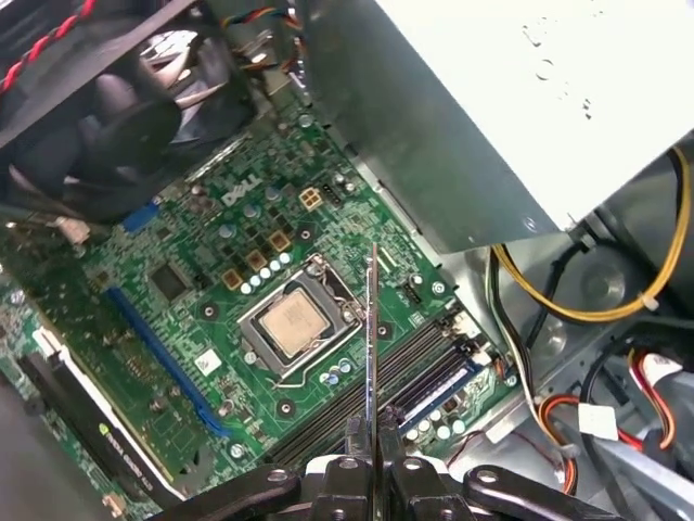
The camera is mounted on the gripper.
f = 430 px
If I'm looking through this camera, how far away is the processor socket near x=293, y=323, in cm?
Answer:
25.6 cm
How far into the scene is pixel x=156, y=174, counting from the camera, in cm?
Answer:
20.9 cm
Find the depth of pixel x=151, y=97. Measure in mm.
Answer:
155 mm
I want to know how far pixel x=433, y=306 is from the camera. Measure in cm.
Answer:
26.5 cm
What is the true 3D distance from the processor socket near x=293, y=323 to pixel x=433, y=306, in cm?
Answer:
8.6 cm
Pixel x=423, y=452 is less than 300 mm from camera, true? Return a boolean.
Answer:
True
